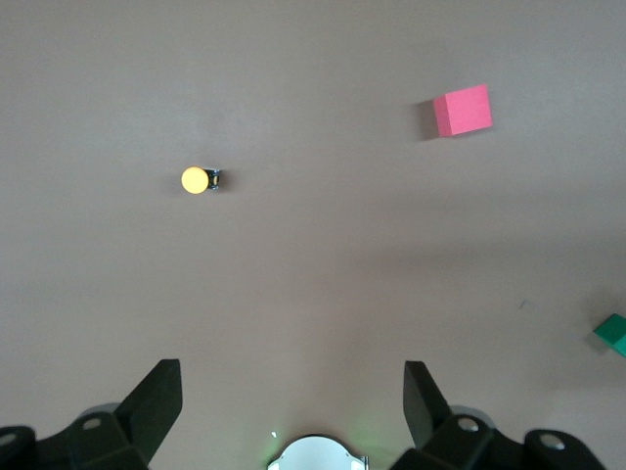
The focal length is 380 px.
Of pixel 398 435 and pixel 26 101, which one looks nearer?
pixel 26 101

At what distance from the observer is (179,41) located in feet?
1.908

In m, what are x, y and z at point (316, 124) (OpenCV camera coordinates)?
(0.001, -0.183, 0.606)

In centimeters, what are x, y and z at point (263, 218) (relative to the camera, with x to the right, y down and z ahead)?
(-8.9, -3.4, 64.2)

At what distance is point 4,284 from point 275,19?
657 millimetres

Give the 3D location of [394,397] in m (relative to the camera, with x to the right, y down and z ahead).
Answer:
(0.148, 0.298, 0.713)

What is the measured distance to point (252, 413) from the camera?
2.386 feet

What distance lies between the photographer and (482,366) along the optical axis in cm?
69.6

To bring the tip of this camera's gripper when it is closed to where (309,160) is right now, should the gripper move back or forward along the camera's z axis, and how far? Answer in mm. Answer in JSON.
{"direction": "forward", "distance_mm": 454}

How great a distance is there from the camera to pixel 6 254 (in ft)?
2.174

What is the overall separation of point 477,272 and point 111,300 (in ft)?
2.142

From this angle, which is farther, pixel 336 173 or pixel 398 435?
pixel 398 435

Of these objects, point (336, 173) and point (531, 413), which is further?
point (531, 413)

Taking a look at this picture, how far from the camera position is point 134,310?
68.3 centimetres

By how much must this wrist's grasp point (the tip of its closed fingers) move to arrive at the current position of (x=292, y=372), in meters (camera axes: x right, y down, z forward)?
(-0.033, 0.186, 0.541)

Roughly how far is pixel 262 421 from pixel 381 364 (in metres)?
0.258

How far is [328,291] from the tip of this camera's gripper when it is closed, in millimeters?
506

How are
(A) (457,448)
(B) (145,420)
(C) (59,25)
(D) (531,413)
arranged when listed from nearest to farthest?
(A) (457,448) → (B) (145,420) → (C) (59,25) → (D) (531,413)

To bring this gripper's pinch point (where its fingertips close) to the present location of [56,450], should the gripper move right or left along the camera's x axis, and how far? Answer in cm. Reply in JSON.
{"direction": "left", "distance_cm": 5.9}

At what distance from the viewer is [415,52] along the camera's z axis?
0.579 metres

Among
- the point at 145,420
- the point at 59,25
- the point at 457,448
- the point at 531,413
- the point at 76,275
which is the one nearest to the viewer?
the point at 457,448

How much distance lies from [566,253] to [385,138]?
0.370m

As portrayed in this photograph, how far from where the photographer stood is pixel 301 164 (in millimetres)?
620

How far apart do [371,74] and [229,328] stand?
493mm

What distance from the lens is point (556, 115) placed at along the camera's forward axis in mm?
595

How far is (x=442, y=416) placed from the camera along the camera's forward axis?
11.5 cm

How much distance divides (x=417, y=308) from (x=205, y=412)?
44.9cm
